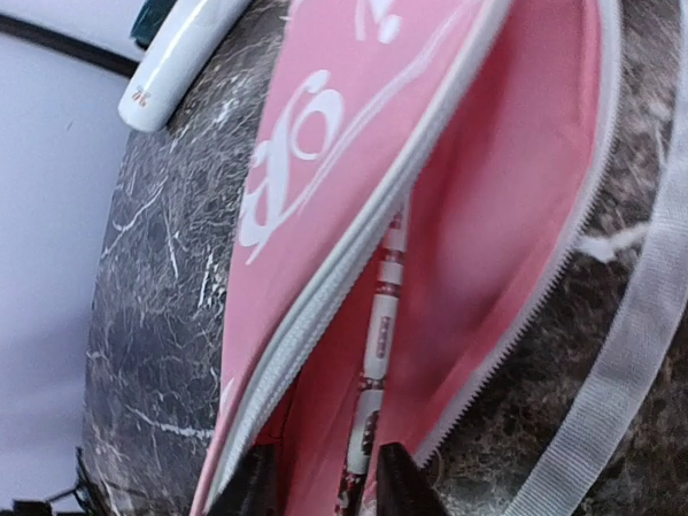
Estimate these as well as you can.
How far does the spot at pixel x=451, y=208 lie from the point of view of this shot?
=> 14.0 cm
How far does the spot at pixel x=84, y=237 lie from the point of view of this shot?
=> 58.3 cm
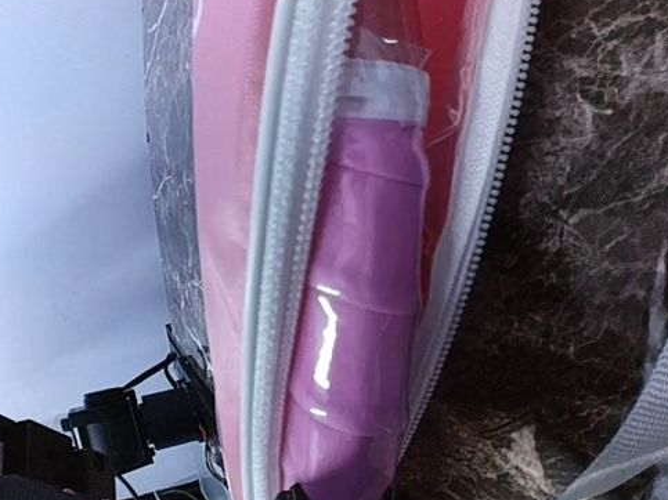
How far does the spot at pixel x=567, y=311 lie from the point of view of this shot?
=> 9.2 cm
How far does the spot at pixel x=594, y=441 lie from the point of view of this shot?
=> 8.7 cm
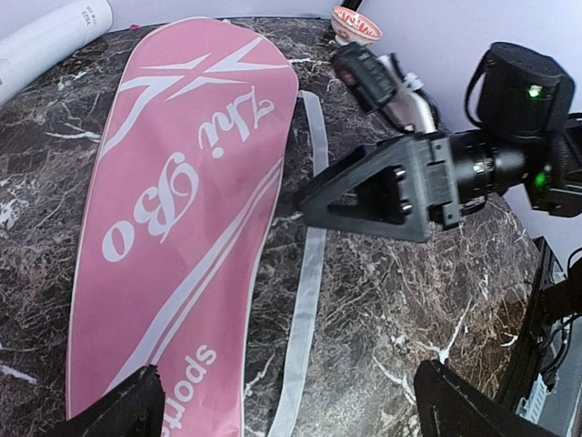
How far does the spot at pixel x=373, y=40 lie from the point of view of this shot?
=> 53.5 cm
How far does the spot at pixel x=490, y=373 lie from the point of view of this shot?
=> 30.1 cm
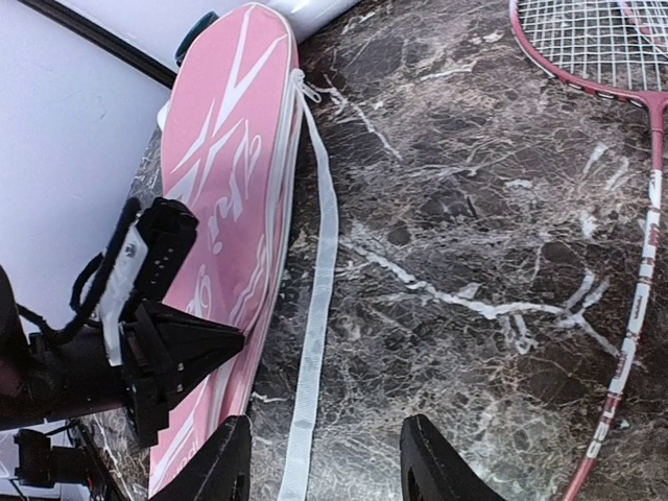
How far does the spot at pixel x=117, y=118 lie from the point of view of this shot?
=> 64.2 cm
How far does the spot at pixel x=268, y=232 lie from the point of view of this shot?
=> 28.0 cm
